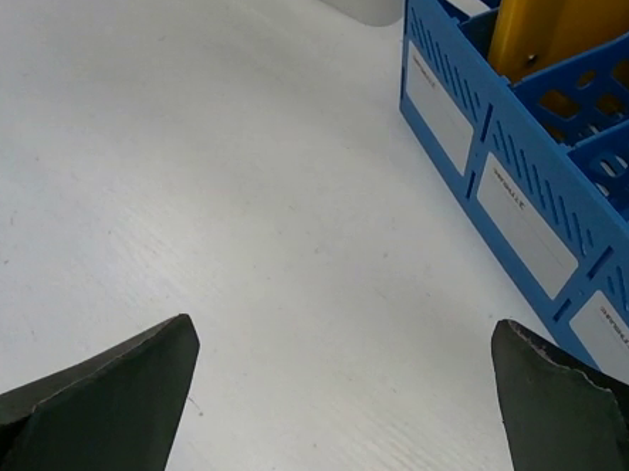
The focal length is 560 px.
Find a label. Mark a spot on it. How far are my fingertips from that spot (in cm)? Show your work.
Where the fingertips would meet: at (343, 332), depth ≈ 14.9 cm
Label: at (518, 220), depth ≈ 33.5 cm
Forward = object depth - fingertip depth = 33.5 - 14.9 = 18.6 cm
Right of the fingertips ≈ 9.8 cm
Down from the fingertips ≈ -4.7 cm
Straight-line distance = sqrt(forward^2 + right^2 + down^2) = sqrt(18.6^2 + 9.8^2 + (-4.7)^2) = 21.5 cm
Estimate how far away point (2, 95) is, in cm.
45.6
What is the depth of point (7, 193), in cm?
41.2
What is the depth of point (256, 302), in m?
0.373
